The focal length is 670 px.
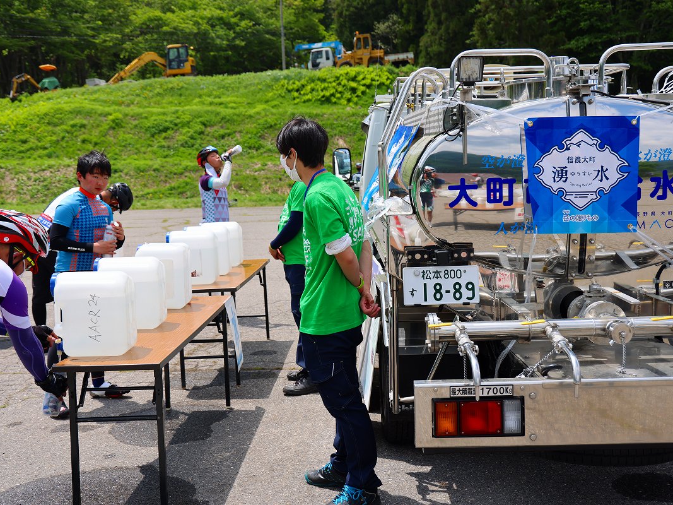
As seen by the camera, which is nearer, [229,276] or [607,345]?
[607,345]

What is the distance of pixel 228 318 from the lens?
17.0 ft

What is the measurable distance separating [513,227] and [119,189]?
356 cm

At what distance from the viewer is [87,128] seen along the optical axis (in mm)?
31515

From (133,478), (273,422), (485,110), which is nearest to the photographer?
(485,110)

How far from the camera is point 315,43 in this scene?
172 feet

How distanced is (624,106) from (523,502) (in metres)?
2.04

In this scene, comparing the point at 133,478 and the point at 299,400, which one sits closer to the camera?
the point at 133,478

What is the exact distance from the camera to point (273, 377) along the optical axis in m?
5.64

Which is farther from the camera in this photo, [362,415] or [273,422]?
[273,422]

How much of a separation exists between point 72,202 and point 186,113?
28.3 metres

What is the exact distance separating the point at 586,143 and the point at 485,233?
0.63 meters

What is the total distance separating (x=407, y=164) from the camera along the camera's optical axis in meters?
3.48

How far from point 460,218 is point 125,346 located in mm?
1781

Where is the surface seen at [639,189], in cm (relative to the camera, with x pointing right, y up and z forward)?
(144, 30, 316)

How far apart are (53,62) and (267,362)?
57626 millimetres

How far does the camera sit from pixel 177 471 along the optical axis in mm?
3963

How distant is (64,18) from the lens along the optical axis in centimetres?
5054

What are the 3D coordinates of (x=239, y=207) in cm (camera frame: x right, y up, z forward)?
(-317, 147, 2203)

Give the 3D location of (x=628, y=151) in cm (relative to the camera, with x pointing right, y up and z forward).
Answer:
(137, 47, 312)

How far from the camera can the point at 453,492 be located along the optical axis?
3.58 metres

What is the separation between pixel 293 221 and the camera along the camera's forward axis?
4.93m

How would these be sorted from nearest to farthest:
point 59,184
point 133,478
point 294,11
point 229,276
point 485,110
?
point 485,110 → point 133,478 → point 229,276 → point 59,184 → point 294,11
